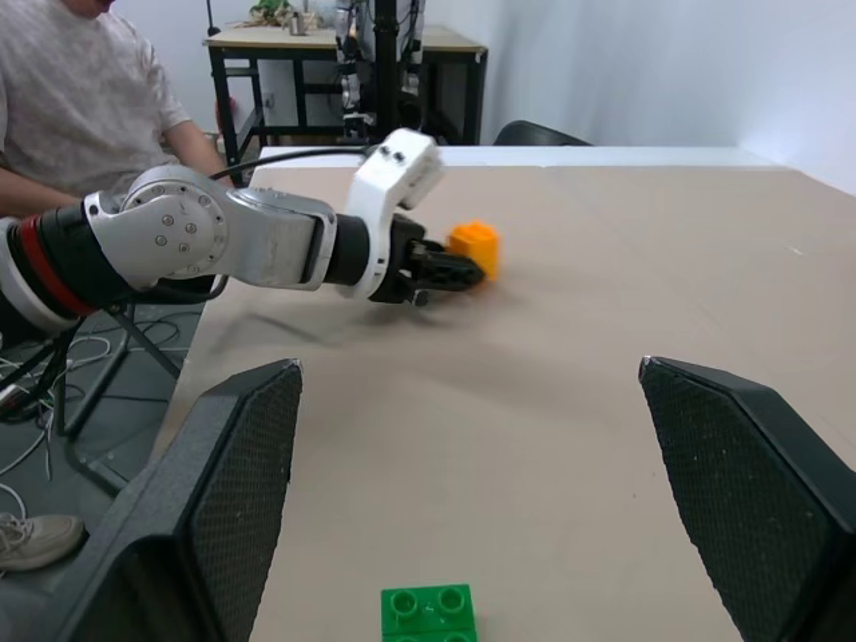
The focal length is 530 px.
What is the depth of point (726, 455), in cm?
7.5
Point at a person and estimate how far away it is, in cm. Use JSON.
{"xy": [82, 92], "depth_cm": 98.1}
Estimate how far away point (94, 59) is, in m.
0.98
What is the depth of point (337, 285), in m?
0.37
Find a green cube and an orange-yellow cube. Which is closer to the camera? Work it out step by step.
Green cube: pixel (430, 613), depth ≈ 17.0 cm
Orange-yellow cube: pixel (474, 248), depth ≈ 41.3 cm
Compare the depths: 17.0 < 41.3
Closer to the camera: green cube
